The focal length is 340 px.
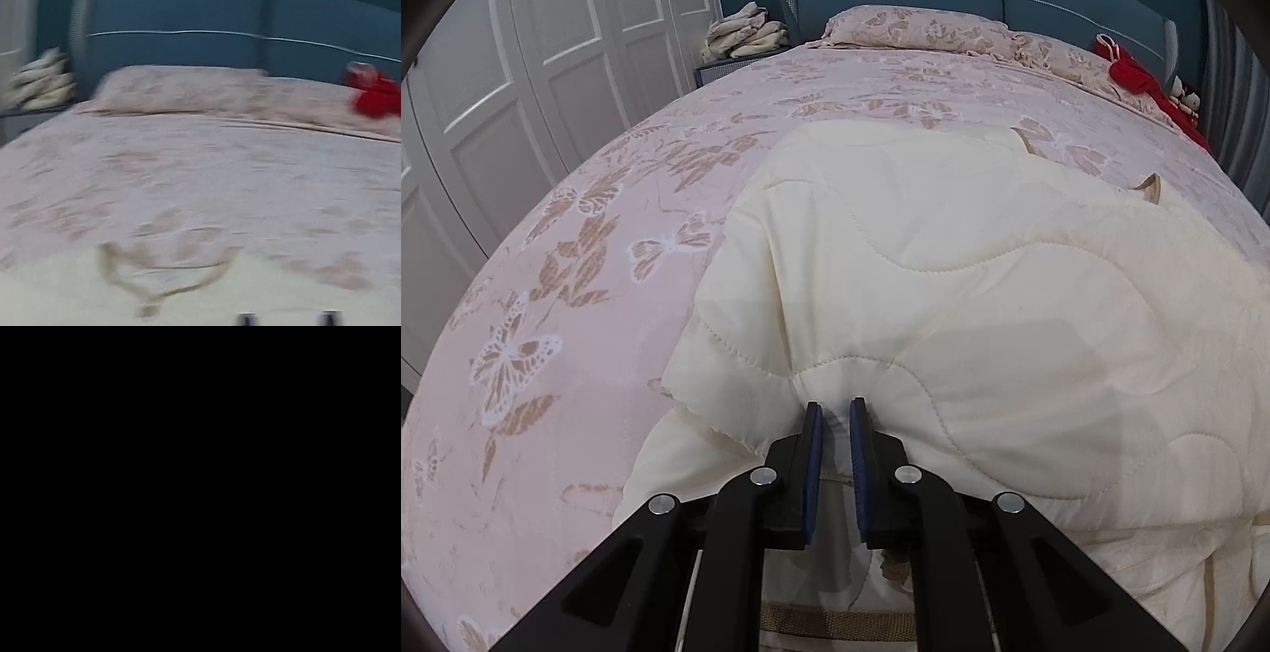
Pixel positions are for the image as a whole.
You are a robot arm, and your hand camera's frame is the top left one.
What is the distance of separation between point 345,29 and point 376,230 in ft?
4.42

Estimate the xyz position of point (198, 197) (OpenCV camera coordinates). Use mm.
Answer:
(-5, 63, 639)

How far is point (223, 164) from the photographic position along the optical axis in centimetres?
80.9

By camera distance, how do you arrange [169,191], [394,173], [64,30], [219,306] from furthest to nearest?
[64,30]
[394,173]
[169,191]
[219,306]

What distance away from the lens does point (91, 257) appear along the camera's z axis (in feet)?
1.51

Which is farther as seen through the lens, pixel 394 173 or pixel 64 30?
pixel 64 30

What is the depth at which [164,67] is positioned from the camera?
1.42m

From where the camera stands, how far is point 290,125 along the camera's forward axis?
1196 mm

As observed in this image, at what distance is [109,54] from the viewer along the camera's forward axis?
5.314 feet

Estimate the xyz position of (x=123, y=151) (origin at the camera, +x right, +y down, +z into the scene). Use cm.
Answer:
(-20.3, -3.6, 88.6)

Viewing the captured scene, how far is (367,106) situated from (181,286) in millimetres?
1173

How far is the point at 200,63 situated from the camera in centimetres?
159.7

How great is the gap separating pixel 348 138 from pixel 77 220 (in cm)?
96.5

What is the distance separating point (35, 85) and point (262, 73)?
1.16m

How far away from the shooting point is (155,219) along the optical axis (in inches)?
22.13

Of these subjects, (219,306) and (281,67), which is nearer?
(219,306)

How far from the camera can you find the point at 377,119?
1264 mm

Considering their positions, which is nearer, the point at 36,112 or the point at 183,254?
the point at 183,254

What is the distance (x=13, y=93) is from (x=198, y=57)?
1033mm

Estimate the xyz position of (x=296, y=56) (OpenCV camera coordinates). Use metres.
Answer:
(0.431, -0.528, 1.573)

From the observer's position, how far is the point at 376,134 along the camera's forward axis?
48.36 inches

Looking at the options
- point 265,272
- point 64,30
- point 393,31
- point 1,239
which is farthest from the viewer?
point 64,30

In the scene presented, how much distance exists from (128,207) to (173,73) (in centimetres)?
89.0
